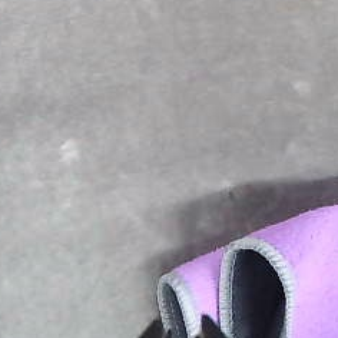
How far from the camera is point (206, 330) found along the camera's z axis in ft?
0.390

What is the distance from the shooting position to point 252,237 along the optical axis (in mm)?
265

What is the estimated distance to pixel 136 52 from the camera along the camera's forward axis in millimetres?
304

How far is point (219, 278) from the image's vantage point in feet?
0.902

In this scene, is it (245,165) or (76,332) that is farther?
(245,165)

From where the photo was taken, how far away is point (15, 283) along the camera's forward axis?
268mm

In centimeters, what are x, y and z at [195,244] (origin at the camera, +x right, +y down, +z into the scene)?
(1.2, 3.5, 30.1)

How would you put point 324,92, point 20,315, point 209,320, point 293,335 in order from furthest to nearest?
1. point 324,92
2. point 293,335
3. point 20,315
4. point 209,320

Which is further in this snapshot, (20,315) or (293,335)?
(293,335)

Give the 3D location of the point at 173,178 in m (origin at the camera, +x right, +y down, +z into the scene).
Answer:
(0.002, 0.004, 0.302)

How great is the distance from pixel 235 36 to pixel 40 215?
0.132 meters

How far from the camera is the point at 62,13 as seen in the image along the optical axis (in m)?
0.293

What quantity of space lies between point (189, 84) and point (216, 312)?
109mm

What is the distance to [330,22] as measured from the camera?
0.349 metres

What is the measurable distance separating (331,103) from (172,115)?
0.091m

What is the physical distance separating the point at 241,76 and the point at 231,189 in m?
0.057

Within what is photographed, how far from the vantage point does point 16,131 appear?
278 mm

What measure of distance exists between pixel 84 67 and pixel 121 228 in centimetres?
7.4

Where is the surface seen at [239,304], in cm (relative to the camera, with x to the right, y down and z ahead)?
(3.1, 5.8, 27.8)

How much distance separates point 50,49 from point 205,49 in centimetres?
7.6

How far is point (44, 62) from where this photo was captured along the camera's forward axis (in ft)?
0.942

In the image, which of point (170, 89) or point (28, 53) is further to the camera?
point (170, 89)

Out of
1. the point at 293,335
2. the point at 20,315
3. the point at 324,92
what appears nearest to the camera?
the point at 20,315
